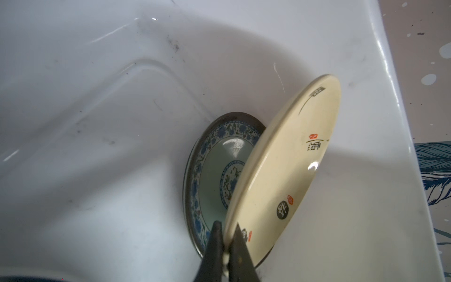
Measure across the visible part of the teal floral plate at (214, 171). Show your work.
Real span ≈ 12.0 cm
Edge pixels: (189, 233), (239, 112)
Span in the image = √((239 - 189)² + (233 - 112)²) = 131 px
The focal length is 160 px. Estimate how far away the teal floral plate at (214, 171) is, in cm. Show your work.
Depth = focal length × real span / span in the image = 160 × 12.0 / 131 = 14.7 cm
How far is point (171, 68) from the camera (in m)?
0.16
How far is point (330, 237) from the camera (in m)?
0.17
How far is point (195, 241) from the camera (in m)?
0.12
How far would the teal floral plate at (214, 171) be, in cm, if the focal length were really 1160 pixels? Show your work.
Depth = focal length × real span / span in the image = 1160 × 12.0 / 131 = 106.3 cm
